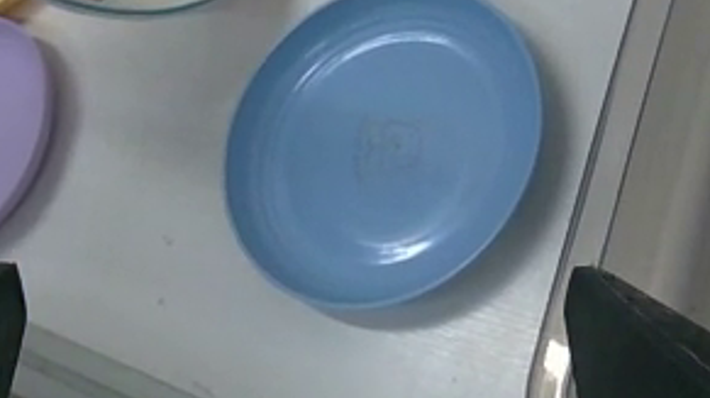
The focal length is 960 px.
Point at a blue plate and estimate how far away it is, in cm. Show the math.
Position in the image: (389, 123)
Edges: (260, 267), (507, 21)
Apparent size = sqrt((507 - 260)^2 + (267 - 21)^2) = 349 px
Real size ≈ 19.9 cm
Distance = focal length * real size / apparent size = 960 * 19.9 / 349 = 54.7 cm
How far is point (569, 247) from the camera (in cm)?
40.6
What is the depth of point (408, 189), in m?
0.54
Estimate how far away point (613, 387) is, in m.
0.12
